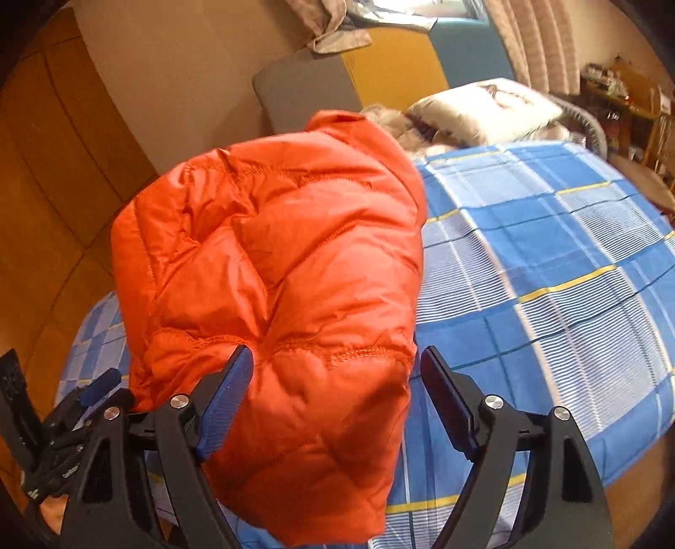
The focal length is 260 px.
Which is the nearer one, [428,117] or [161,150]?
[428,117]

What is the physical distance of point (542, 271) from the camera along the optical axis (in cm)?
21.6

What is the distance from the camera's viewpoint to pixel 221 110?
3.608ft

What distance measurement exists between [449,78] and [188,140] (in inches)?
56.51

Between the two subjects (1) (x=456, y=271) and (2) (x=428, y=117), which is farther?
(2) (x=428, y=117)

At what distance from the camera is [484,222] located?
28.7 cm

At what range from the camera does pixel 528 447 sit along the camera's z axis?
56 millimetres

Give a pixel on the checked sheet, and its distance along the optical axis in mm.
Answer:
(549, 262), 218 mm

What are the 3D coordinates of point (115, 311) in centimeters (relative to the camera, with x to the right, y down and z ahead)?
(-61.1, 7.9, 51.8)

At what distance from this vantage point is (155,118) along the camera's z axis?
105.3 cm

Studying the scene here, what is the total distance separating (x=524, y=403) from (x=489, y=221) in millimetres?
222

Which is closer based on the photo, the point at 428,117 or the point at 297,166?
the point at 297,166

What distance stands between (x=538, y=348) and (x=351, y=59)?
1.102 metres

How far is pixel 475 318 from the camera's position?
21.8 cm

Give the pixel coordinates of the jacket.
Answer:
(279, 296)

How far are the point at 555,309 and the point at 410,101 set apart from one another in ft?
3.232

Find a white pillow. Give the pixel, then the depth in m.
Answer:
[485, 106], 0.548 m

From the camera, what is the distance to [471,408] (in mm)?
69

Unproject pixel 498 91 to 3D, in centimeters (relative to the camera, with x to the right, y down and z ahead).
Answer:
(52.4, -62.8, 55.9)

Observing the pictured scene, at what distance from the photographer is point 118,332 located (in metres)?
0.437
